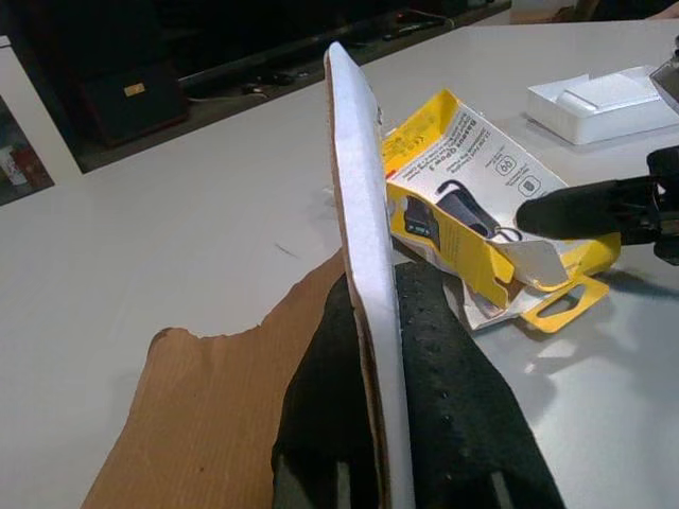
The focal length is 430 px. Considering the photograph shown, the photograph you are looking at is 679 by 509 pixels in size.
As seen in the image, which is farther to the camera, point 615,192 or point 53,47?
point 53,47

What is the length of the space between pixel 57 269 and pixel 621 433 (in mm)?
433

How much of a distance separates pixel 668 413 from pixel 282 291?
0.22 m

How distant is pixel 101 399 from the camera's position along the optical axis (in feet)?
0.80

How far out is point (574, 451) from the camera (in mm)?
181

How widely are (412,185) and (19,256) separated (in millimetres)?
393

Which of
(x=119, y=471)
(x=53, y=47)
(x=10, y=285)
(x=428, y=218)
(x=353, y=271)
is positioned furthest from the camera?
(x=53, y=47)

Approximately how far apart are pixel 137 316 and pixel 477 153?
264 mm

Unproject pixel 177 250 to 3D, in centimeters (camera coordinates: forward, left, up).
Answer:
(37.1, 14.2, 0.2)

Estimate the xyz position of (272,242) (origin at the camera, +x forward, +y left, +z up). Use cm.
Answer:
(35.4, 5.7, 0.9)

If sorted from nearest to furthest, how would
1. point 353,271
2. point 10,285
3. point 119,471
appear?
point 353,271 < point 119,471 < point 10,285

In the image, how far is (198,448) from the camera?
0.19m

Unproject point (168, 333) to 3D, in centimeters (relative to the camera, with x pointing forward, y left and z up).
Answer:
(26.8, 10.9, -5.1)

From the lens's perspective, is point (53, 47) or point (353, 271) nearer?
point (353, 271)

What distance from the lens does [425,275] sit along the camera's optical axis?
8.3 centimetres

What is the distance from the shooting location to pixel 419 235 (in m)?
0.26

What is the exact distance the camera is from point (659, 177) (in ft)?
0.67

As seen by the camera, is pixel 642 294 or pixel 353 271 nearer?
pixel 353 271

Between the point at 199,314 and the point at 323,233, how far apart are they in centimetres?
11.7

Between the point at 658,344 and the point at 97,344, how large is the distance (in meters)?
0.34

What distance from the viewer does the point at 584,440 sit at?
183 millimetres

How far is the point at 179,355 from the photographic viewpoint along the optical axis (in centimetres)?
25.1

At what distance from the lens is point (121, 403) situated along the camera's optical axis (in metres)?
0.24
